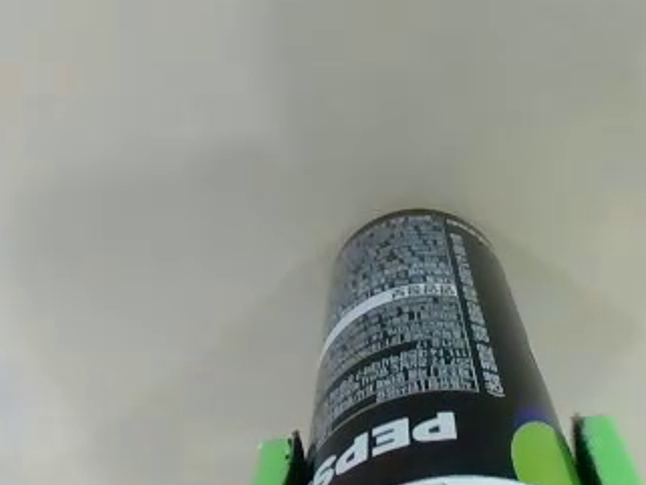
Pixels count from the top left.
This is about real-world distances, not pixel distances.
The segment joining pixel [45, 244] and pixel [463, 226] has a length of 144 millimeters.
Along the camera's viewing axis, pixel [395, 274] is 175 millimeters out.
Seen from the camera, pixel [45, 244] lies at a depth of 247 millimeters.
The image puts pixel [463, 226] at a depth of 223 millimeters.
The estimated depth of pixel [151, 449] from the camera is 287 millimeters.
